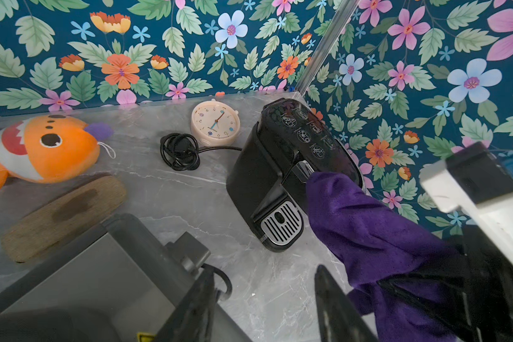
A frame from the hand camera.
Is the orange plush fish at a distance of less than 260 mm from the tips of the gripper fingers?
nope

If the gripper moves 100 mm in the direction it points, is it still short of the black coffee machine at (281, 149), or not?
yep

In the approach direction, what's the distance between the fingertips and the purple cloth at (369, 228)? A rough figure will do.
90 mm

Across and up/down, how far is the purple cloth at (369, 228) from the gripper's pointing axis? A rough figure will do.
right: 97 mm, then down: 62 mm

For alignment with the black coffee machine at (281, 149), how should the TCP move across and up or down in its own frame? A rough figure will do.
right: 18 mm, then down: 49 mm

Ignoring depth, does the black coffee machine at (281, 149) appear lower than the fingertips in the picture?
nope

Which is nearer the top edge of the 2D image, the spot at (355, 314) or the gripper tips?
the gripper tips

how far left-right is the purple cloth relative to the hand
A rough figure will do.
right: 97 mm

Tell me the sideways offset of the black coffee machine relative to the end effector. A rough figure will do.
right: 18 mm

